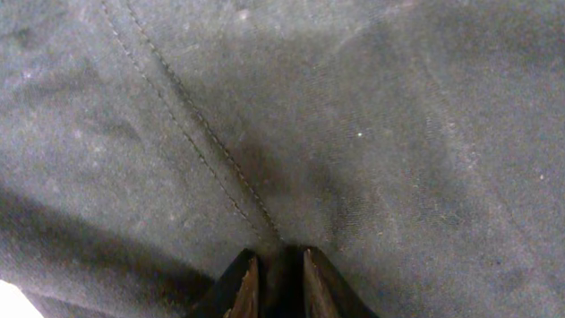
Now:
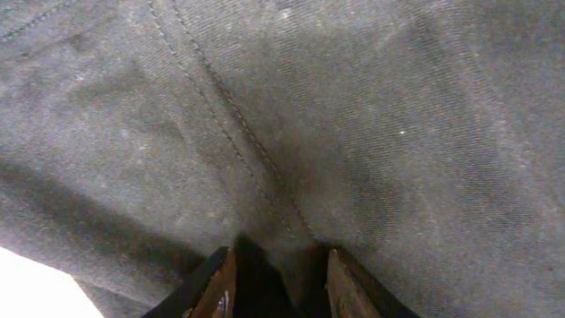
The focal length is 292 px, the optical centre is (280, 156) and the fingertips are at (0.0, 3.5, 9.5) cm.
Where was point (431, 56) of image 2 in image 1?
[384, 61]
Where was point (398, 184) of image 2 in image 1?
[358, 185]
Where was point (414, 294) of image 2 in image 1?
[375, 291]
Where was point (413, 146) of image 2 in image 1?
[370, 147]
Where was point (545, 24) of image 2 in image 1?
[492, 33]
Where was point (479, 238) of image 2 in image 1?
[434, 235]
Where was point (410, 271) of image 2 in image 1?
[371, 269]
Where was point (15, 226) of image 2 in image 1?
out of view
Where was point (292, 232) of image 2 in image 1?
[259, 233]
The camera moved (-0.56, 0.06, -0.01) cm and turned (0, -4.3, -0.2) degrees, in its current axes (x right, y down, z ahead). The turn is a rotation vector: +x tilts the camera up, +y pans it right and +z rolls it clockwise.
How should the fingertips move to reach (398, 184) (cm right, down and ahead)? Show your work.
Same point in image 1: (358, 185)
Lens distortion: small
Corrected for the turn = (358, 185) rotated by (0, 4.3, 0.2) degrees = (382, 186)
Parallax in x = 382 - 398 = -16 px
Pixels from centre = 382 - 280 = 102 px
Depth = (focal length × move right - pixels from centre × move ahead) / parallax = (292 × (-0.56) - 102 × (-0.01)) / (-16) = (-163.52 - (-1.02)) / (-16) = -162.5 / (-16) = 10.2 cm
Right of the camera = (x - centre x) × depth / focal length = (398 - 280) × 10.2 / 292 = 4.1 cm
Down from the camera = (y - centre y) × depth / focal length = (184 - 156) × 10.2 / 292 = 1.0 cm
From the fingertips = (right, down, depth) - fingertips = (4.1, 1.0, 10.2) - (0.0, 3.5, 9.5) = (4.1, -2.5, 0.7) cm
Between the fingers? no
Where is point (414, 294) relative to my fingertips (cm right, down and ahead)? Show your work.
Same point in image 1: (375, 291)
Lens distortion: small
Corrected for the turn = (375, 291) rotated by (0, 4.3, 0.2) degrees = (399, 295)
Parallax in x = 399 - 414 = -15 px
Pixels from centre = 399 - 280 = 119 px
Depth = (focal length × move right - pixels from centre × move ahead) / parallax = (292 × (-0.56) - 119 × (-0.01)) / (-15) = (-163.52 - (-1.19)) / (-15) = -162.33 / (-15) = 10.8 cm
Right of the camera = (x - centre x) × depth / focal length = (414 - 280) × 10.8 / 292 = 5.0 cm
Down from the camera = (y - centre y) × depth / focal length = (294 - 156) × 10.8 / 292 = 5.1 cm
From the fingertips = (right, down, depth) - fingertips = (5.0, 5.1, 10.8) - (0.0, 3.5, 9.5) = (5.0, 1.6, 1.3) cm
Between the fingers? no
